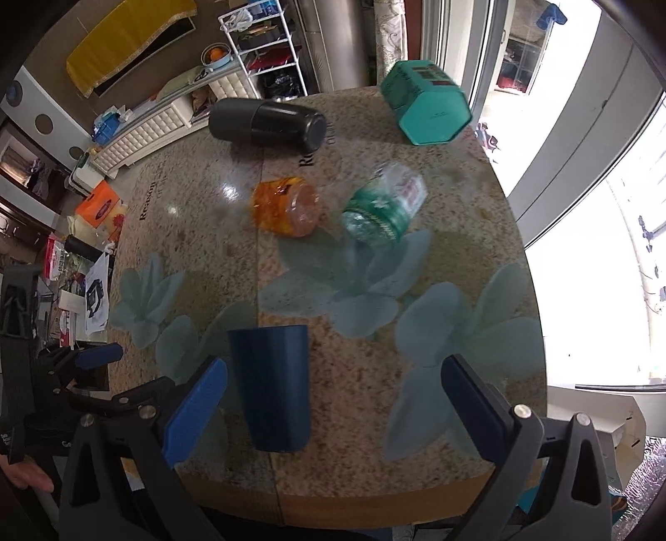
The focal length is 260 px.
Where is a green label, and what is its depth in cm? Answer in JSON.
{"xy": [383, 210], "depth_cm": 21.9}
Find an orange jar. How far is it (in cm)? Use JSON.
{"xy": [287, 206], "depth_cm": 23.6}
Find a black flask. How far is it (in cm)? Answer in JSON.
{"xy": [269, 125], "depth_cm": 27.9}
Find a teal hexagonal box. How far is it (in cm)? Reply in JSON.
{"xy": [427, 108], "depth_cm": 24.0}
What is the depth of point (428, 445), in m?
0.21
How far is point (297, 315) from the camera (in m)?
0.27
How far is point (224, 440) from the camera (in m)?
0.24
